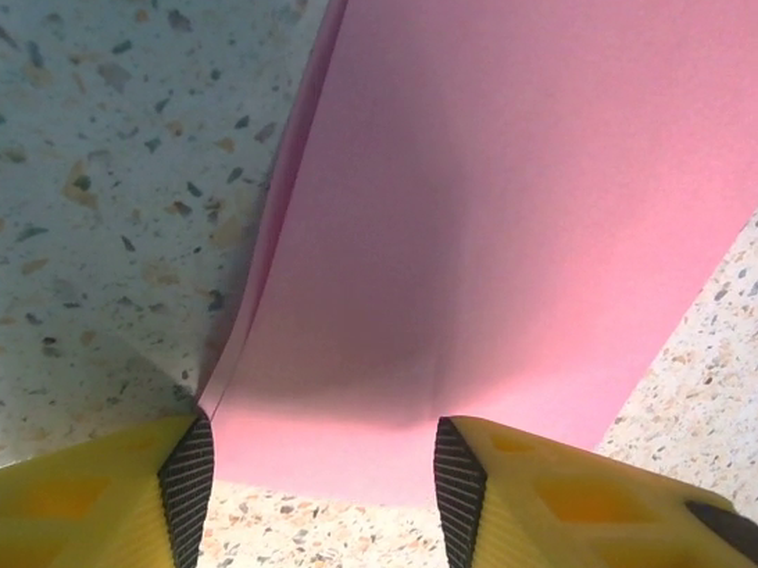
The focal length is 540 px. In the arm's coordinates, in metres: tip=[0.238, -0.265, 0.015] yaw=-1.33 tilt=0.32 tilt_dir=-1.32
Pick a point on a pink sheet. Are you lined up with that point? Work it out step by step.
Pink sheet: pixel (517, 174)
Spot straight below the gripper: (312, 417)
Error right in the picture ~ 0.034 m
Error up in the picture ~ 0.043 m
Picture right, in the arm's axes = (cos(yaw), sin(yaw)) = (cos(-1.33), sin(-1.33)) = (0.238, -0.971)
Picture up, in the arm's axes = (-sin(yaw), cos(yaw)) = (0.971, 0.238)
Move = error right * picture right + error up * picture up = 0.034 * (0.238, -0.971) + 0.043 * (0.971, 0.238) = (0.050, -0.023) m
Target = tip + move = (0.238, -0.265) + (0.050, -0.023) = (0.288, -0.288) m
Length of the move = sqrt(0.050**2 + (-0.023)**2) = 0.055 m
Lined up (within 0.02 m)? 0.055 >= 0.02, so no
